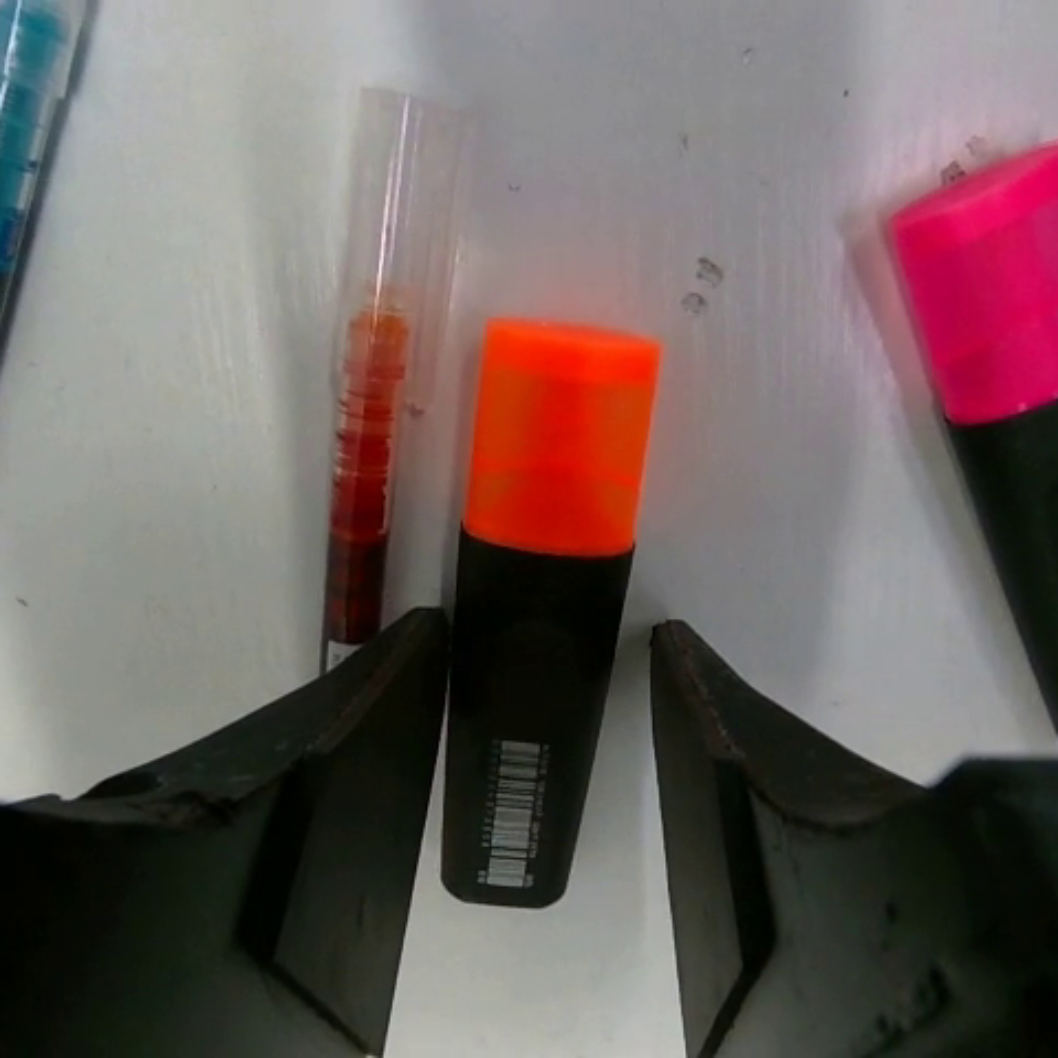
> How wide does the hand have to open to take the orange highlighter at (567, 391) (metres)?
About 0.026 metres
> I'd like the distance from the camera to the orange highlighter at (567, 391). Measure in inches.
About 4.7 inches
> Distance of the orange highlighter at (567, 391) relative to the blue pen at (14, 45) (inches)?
About 3.5 inches
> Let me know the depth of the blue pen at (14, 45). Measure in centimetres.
About 11.6 centimetres
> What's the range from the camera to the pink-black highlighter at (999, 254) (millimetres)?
About 118 millimetres
